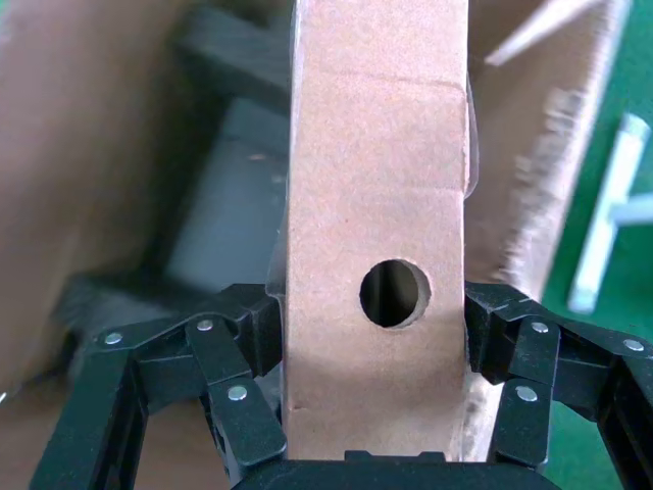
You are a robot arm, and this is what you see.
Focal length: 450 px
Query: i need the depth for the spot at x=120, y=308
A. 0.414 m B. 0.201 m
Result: A
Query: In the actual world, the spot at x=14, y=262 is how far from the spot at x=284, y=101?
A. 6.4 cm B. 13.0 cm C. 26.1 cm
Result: C
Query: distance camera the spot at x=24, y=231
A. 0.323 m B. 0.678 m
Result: A
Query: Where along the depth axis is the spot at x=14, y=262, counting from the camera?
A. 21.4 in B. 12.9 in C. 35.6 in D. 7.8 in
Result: B
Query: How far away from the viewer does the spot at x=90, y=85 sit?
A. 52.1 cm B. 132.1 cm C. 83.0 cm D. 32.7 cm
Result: D
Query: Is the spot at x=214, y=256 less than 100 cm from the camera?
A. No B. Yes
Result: B
